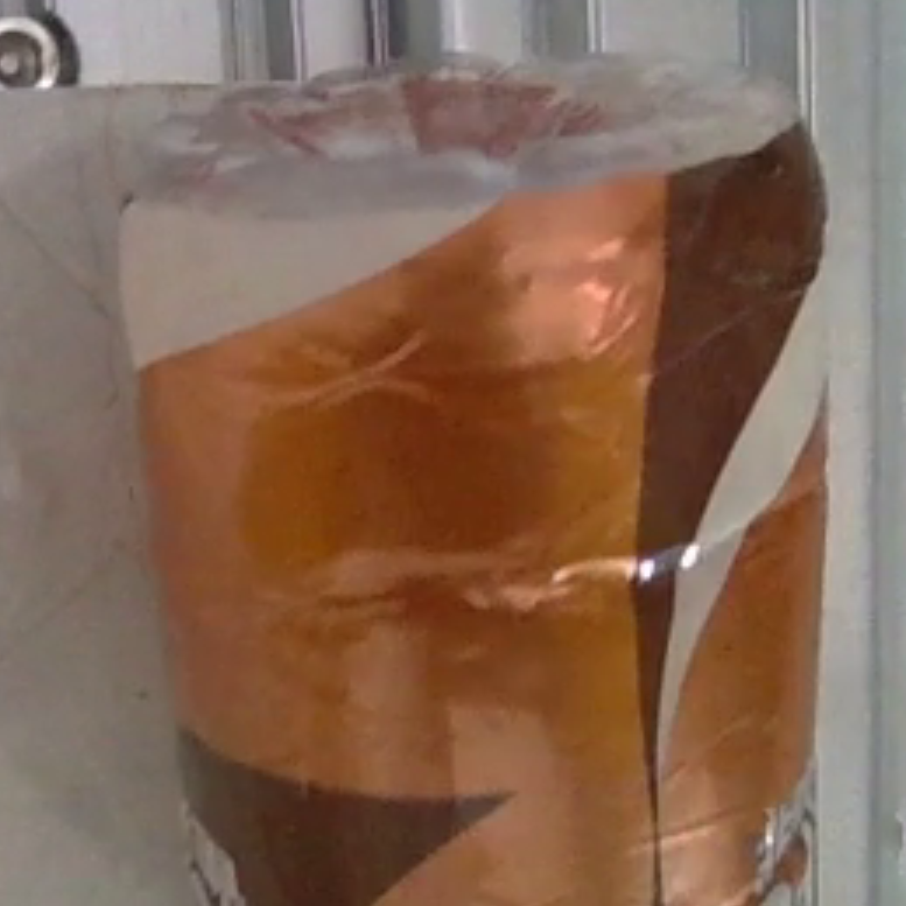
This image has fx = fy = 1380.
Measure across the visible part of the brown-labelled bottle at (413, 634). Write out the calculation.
Real span ~ 5.2 cm
Edges: (166, 634), (820, 634)
Span in the image = 820 - 166 = 654 px
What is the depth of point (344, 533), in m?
0.09
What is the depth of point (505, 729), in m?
0.10
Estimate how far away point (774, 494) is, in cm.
9.5
